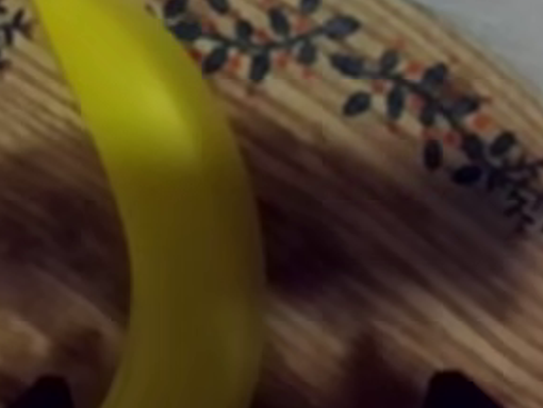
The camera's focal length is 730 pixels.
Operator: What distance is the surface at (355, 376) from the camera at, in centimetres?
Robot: 20.8 cm
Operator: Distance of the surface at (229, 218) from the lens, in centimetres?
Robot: 19.0 cm
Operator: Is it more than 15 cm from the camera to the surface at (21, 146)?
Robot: yes
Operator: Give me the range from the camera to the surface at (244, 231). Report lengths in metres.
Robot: 0.193 m
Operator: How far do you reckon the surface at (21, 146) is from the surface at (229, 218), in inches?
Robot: 2.6 in
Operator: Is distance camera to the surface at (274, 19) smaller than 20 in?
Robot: yes
